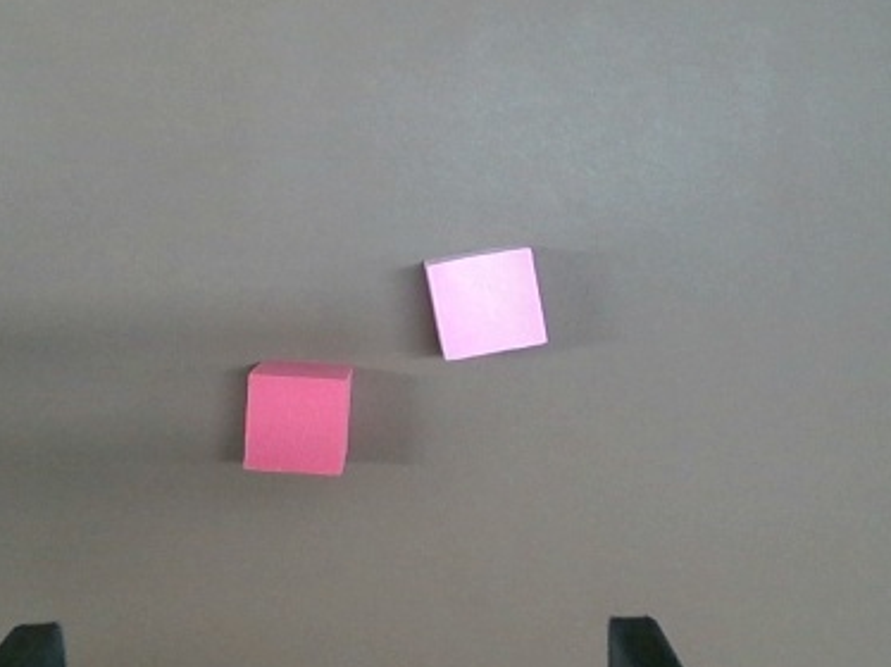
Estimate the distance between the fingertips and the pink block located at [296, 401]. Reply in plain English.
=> Straight-line range from the fingertips to the pink block located at [296, 401]: 15.7in.
